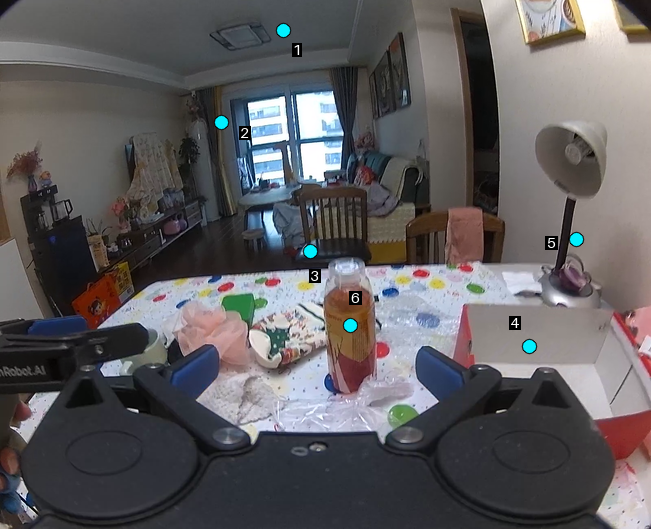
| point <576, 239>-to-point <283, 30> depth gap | 197 cm |
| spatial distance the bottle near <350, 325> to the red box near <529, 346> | 28 cm |
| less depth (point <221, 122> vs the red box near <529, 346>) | the red box near <529, 346> |
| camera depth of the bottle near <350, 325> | 35 cm |
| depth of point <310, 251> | 183 cm |
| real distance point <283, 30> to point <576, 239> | 353 cm |
